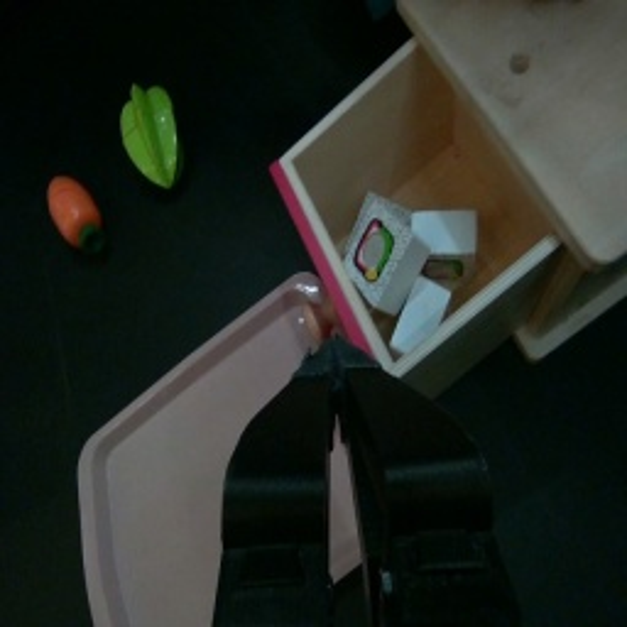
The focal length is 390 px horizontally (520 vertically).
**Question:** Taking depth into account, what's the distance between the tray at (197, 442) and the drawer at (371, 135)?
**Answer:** 8.0in

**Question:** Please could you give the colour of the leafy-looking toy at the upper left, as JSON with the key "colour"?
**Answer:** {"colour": "green"}

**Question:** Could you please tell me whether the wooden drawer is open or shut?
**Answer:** The wooden drawer is open.

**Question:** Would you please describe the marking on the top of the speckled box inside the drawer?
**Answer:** It has a rounded ring-like design in pink and green, with a small yellow spot.

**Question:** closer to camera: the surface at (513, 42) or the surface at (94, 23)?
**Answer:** The surface at (513, 42)

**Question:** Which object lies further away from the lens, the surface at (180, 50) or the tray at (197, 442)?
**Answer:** The surface at (180, 50)

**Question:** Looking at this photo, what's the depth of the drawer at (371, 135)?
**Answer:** 8.9in

